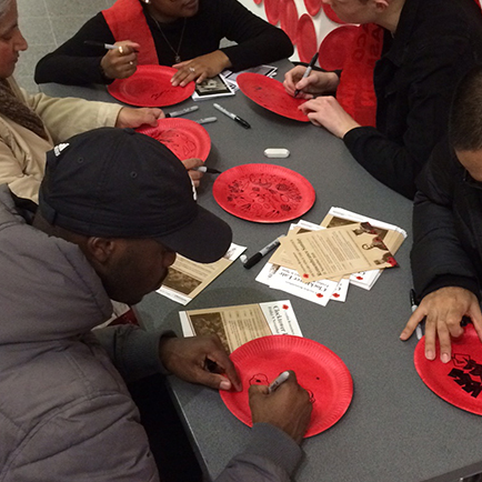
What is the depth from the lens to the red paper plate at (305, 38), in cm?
355.1
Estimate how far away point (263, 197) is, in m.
1.892
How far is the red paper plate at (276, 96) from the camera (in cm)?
228.1
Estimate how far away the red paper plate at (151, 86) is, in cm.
229.9
